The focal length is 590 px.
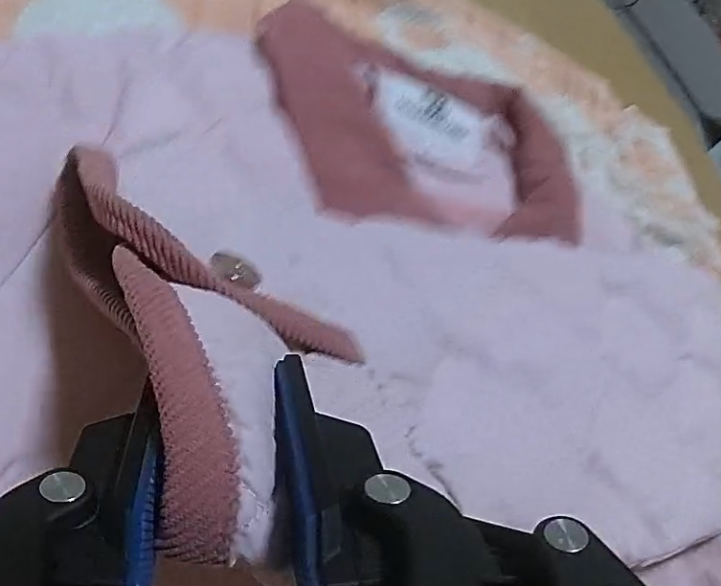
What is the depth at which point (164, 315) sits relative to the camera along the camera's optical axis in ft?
0.359

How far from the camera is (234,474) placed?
90mm

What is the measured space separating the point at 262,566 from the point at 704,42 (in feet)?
6.034

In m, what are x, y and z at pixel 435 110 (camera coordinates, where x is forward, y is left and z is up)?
(0.358, -0.050, 0.112)

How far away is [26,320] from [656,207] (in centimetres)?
55.4

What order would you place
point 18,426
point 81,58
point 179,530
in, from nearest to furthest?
point 179,530, point 18,426, point 81,58

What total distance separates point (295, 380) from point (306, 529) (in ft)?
0.120

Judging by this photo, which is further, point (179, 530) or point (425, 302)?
point (425, 302)

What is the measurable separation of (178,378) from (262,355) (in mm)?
22

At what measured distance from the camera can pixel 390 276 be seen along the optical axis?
239 millimetres

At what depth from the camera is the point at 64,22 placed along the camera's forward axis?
0.261m

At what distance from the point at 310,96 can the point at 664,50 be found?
1.684 m

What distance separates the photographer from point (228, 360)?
109 millimetres

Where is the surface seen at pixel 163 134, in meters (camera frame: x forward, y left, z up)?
(0.227, 0.080, 0.065)

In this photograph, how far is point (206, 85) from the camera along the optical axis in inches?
10.01

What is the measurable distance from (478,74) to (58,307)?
15.94 inches

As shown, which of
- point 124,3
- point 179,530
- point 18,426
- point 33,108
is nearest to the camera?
point 179,530

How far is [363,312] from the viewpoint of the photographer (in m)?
0.218

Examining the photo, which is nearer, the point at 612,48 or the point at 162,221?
the point at 162,221

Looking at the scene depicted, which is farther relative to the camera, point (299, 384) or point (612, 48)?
point (612, 48)

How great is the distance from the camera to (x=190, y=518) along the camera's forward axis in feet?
0.281

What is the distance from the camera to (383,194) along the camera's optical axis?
0.282 meters

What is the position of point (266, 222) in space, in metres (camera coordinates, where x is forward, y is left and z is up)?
(0.228, 0.037, 0.028)
